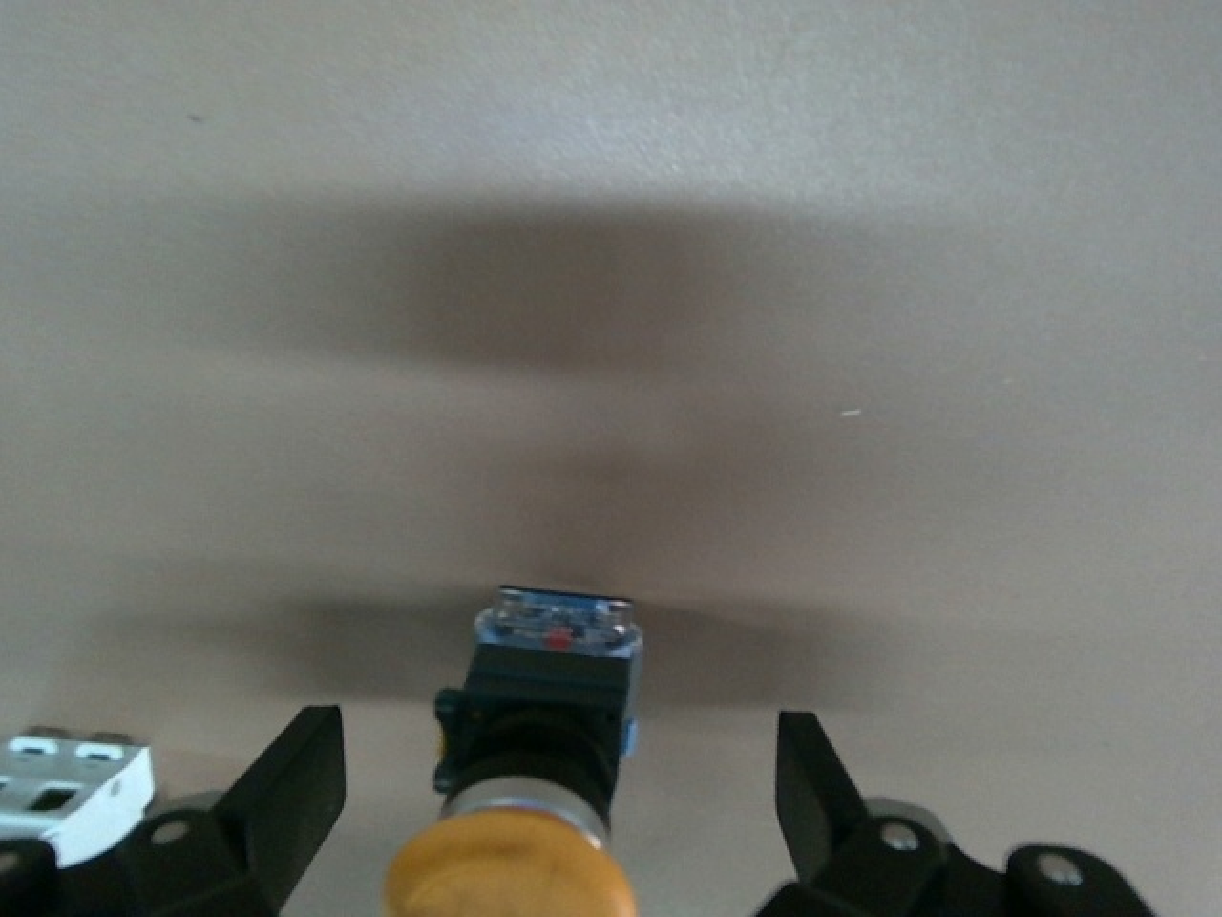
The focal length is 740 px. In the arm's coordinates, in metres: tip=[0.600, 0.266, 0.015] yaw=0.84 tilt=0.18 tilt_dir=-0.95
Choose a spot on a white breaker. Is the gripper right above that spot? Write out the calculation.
White breaker: at (65, 772)
Where the gripper would land: (574, 677)
Error right in the image ≈ -0.125 m
Error up in the image ≈ -0.019 m
Image right, in the arm's axes = (cos(yaw), sin(yaw)) = (cos(0.84), sin(0.84)) = (0.667, 0.745)
Image up, in the arm's axes = (-sin(yaw), cos(yaw)) = (-0.745, 0.667)
Move = error right × image right + error up × image up = -0.125 × (0.667, 0.745) + (-0.019) × (-0.745, 0.667) = (-0.069, -0.106) m
Target = tip + move = (0.600, 0.266) + (-0.069, -0.106) = (0.531, 0.160) m
Distance to move = √((-0.069)² + (-0.106)²) = 0.126 m
Lined up (within 0.02 m)? 0.126 ≥ 0.02, so no
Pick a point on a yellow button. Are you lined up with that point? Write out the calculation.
Yellow button: at (533, 765)
Where the gripper would land: (574, 677)
Error right in the image ≈ -0.001 m
Error up in the image ≈ 0.022 m, after correcting for the viewing angle (in raw pixels, the point is below the landing spot)
Image right, in the arm's axes = (cos(yaw), sin(yaw)) = (cos(0.84), sin(0.84)) = (0.667, 0.745)
Image up, in the arm's axes = (-sin(yaw), cos(yaw)) = (-0.745, 0.667)
Move = error right × image right + error up × image up = -0.001 × (0.667, 0.745) + 0.022 × (-0.745, 0.667) = (-0.017, 0.014) m
Target = tip + move = (0.600, 0.266) + (-0.017, 0.014) = (0.583, 0.280) m
Distance to move = √((-0.017)² + 0.014²) = 0.022 m
Lined up (within 0.02 m)? 0.022 ≥ 0.02, so no
